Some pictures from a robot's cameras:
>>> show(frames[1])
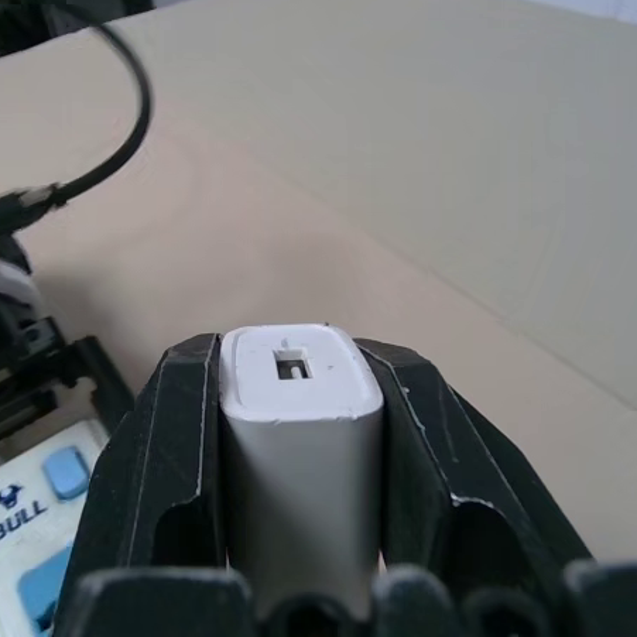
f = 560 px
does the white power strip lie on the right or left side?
Left.
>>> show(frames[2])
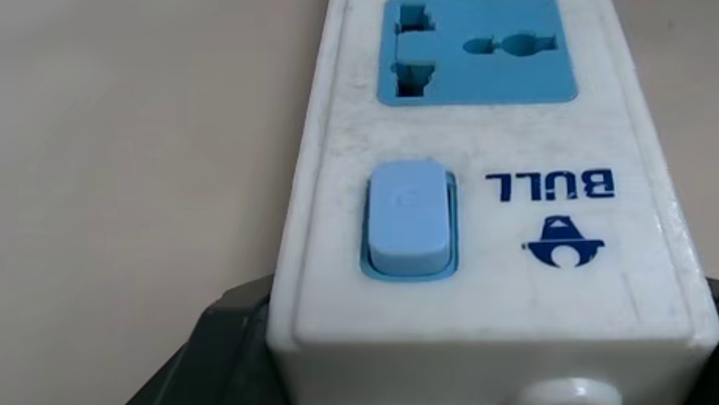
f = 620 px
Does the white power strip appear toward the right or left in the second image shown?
Right.
